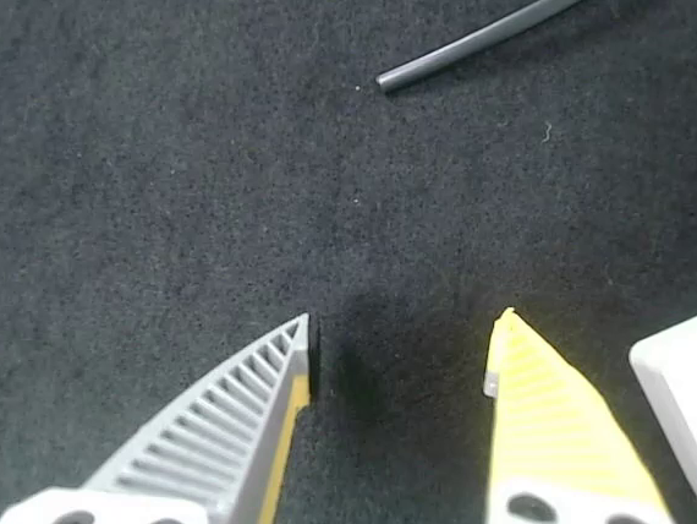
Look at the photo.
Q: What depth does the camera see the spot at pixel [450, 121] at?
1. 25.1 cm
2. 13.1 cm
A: 2
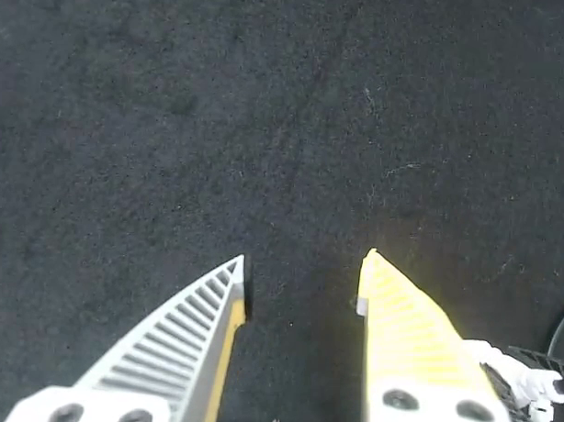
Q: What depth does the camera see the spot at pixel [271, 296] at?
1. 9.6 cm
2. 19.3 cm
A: 2
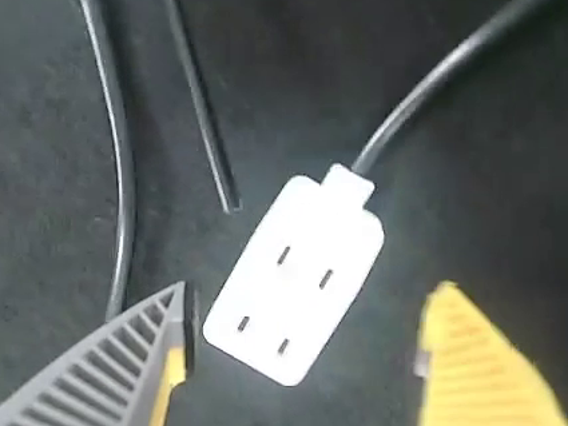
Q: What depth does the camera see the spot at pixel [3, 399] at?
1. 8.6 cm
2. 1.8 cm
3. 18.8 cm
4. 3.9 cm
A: 3
